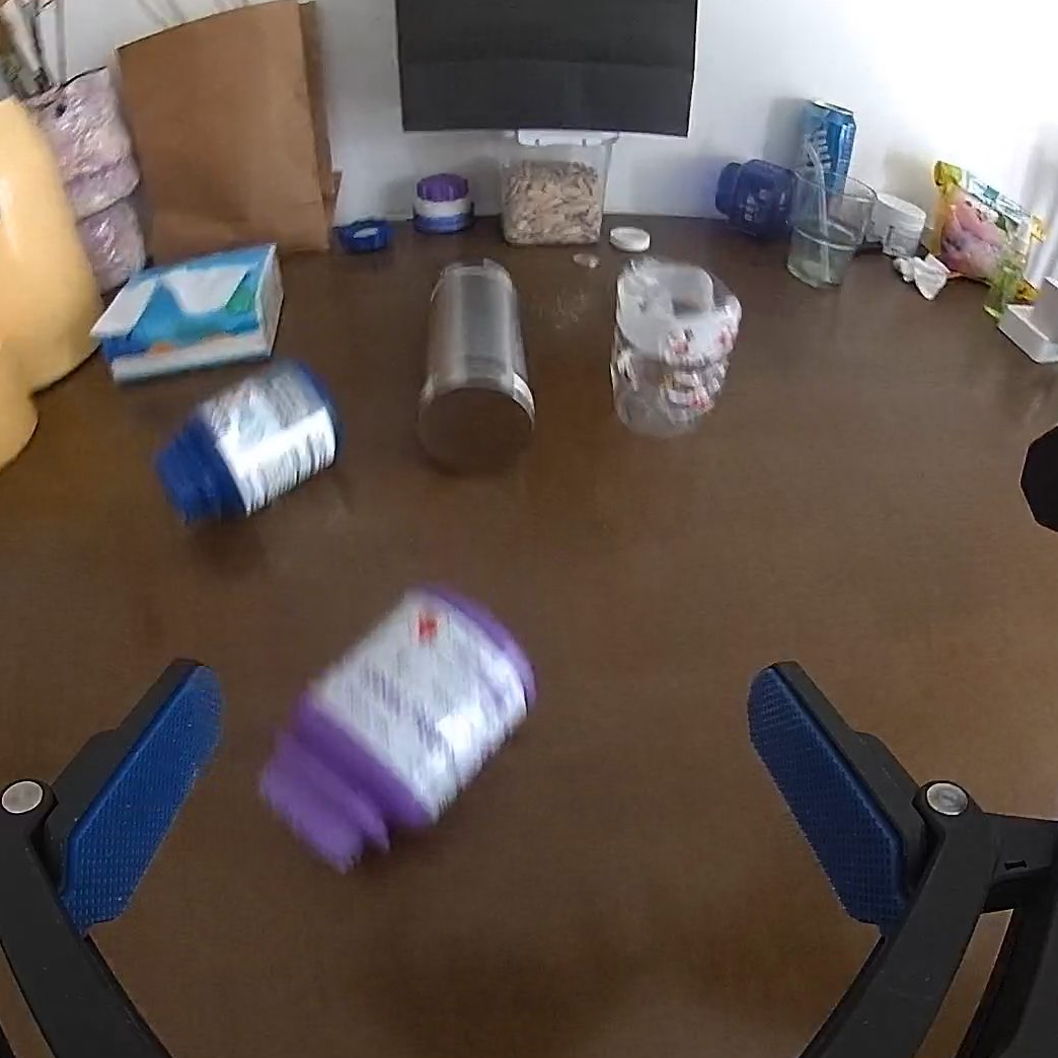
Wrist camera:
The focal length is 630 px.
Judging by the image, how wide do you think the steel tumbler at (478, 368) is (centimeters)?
6 centimeters
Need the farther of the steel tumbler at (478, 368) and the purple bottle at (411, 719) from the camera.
the steel tumbler
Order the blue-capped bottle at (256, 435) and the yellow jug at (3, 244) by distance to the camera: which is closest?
the blue-capped bottle
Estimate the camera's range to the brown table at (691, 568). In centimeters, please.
30 centimeters
